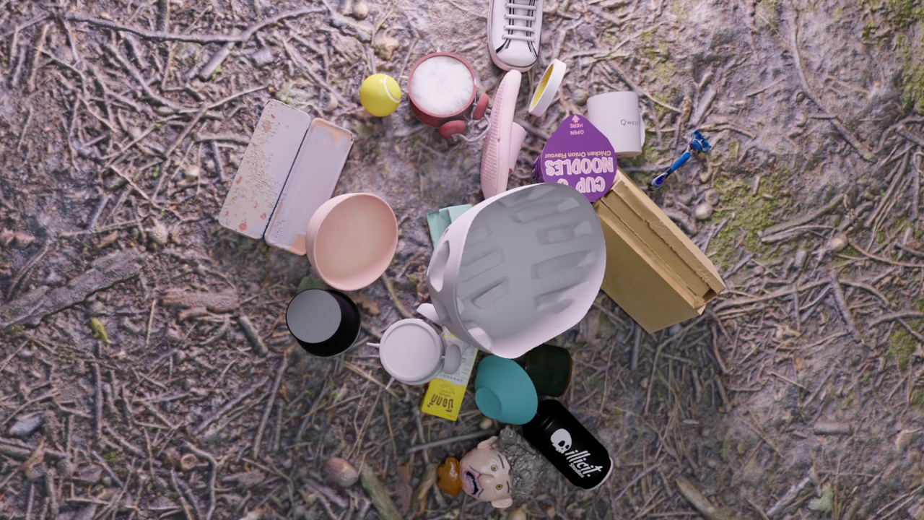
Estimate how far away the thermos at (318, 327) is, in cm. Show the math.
Edge pixels: (286, 323), (360, 323)
Physical size across the view: about 10.8 cm
Size in the image = 360 - 286 = 74 px
Focal length: about 660 px
Distance from the camera = focal length * physical size / size in the image = 660 * 10.8 / 74 = 96.3 cm
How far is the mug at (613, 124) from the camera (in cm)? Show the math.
Edge pixels: (618, 91), (618, 156)
Physical size across the view: about 11.0 cm
Size in the image = 156 - 91 = 65 px
Distance from the camera = focal length * physical size / size in the image = 660 * 11.0 / 65 = 111.7 cm
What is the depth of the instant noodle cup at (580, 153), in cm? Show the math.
Edge pixels: (543, 146), (616, 173)
Physical size across the view: about 12.5 cm
Size in the image = sqrt((616 - 543)^2 + (173 - 146)^2) = 78 px
Distance from the camera = focal length * physical size / size in the image = 660 * 12.5 / 78 = 105.8 cm
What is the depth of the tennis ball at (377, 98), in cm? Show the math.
Edge pixels: (380, 73), (380, 117)
Physical size across the view: about 6.9 cm
Size in the image = 117 - 73 = 44 px
Distance from the camera = focal length * physical size / size in the image = 660 * 6.9 / 44 = 103.5 cm
